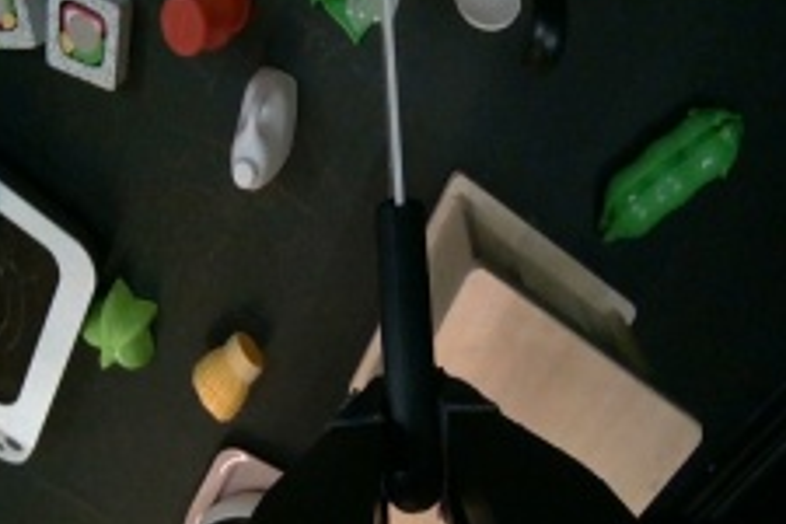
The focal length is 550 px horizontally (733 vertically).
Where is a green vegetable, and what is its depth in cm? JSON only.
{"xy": [117, 323], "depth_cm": 36.9}
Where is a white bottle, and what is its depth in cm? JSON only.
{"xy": [263, 137], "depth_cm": 28.6}
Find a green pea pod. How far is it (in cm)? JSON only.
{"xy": [703, 151], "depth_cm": 31.5}
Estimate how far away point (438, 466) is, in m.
0.122
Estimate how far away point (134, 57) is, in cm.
32.5
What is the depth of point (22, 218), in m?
0.333
